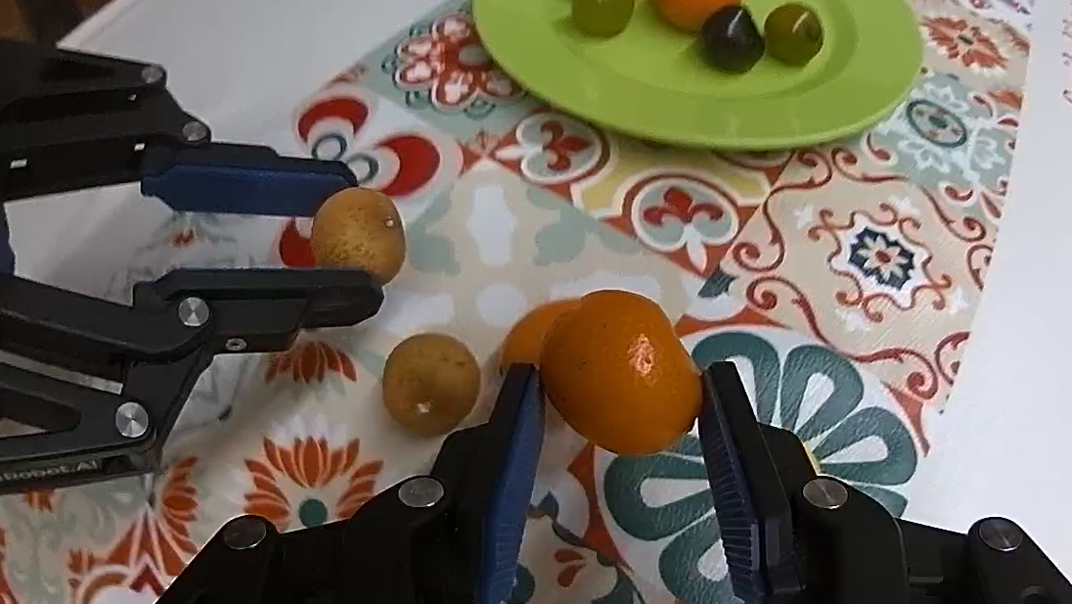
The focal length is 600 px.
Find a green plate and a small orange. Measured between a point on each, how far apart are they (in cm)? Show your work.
Green plate: pixel (647, 82), depth: about 25.0 cm
Small orange: pixel (620, 374), depth: about 10.7 cm
Difference in the image plane: about 8.5 cm
Depth difference = 25.0 - 10.7 = 14.3 cm
Total distance = sqrt(difference in the image plane^2 + depth difference^2) = sqrt(8.5^2 + 14.3^2) = 16.6 cm
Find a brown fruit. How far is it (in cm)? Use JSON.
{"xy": [429, 374], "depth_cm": 15.0}
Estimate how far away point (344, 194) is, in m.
0.141
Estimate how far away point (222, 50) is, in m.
0.282
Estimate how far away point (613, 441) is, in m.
0.109
